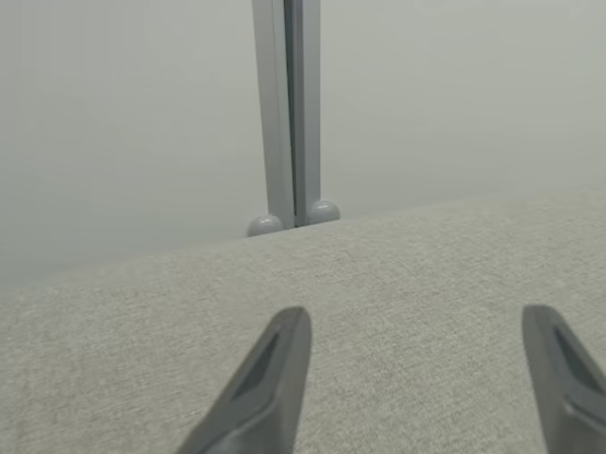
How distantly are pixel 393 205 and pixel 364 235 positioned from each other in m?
0.397

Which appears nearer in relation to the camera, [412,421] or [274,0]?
[412,421]

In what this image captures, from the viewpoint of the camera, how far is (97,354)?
0.704 feet

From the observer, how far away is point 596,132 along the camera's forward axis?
2.484ft

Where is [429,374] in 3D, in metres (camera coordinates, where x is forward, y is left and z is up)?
(0.184, -0.044, -0.053)

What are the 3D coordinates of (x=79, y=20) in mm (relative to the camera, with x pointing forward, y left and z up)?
(494, 174, 164)

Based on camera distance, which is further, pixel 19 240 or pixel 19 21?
pixel 19 240

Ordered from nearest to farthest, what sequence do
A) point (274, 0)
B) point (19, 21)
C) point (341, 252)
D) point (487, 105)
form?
point (341, 252) < point (19, 21) < point (274, 0) < point (487, 105)

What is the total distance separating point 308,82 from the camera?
23.23 inches

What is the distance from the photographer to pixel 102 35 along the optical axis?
504 millimetres

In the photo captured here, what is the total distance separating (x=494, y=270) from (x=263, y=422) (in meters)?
0.201

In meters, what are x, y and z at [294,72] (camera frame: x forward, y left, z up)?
(0.583, 0.006, 0.156)

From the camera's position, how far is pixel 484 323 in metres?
0.209

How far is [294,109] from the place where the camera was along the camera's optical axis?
1.971ft

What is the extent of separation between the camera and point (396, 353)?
0.196 meters

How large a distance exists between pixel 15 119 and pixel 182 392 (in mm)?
399

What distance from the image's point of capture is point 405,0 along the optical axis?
58.4 cm

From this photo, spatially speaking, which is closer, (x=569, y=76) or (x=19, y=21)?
(x=19, y=21)

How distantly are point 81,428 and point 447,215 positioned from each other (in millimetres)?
227

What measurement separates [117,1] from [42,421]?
40.4 centimetres

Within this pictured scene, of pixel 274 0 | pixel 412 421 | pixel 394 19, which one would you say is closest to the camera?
pixel 412 421

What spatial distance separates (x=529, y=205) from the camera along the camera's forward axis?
340mm

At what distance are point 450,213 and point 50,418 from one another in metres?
0.235
